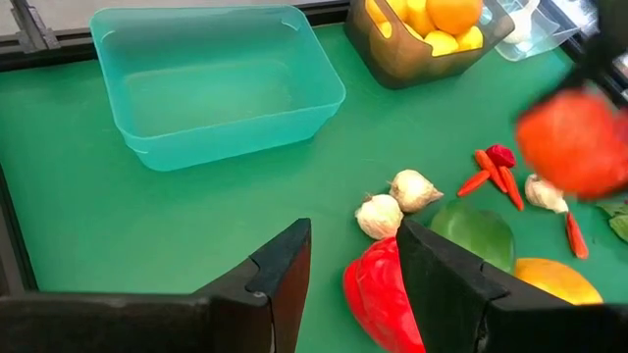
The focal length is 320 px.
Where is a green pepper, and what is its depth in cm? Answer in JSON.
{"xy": [472, 226], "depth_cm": 26.6}
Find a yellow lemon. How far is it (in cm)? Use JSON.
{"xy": [469, 39], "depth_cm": 42.1}
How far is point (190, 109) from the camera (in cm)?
30.6
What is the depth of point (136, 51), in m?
0.29
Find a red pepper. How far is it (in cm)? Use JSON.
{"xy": [376, 294], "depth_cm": 22.1}
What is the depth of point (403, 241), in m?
0.09
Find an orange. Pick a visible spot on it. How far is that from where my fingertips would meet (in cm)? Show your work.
Where the fingertips would meet: at (346, 235), depth ≈ 11.0 cm
Orange: at (454, 14), depth ≈ 39.3 cm
Ahead = object depth - fingertip depth = 39.3 - 11.0 = 28.3 cm
Right of the fingertips ≈ 16.2 cm
Down from the fingertips ≈ -22.6 cm
Total distance = sqrt(ahead^2 + right^2 + down^2) = sqrt(28.3^2 + 16.2^2 + (-22.6)^2) = 39.7 cm
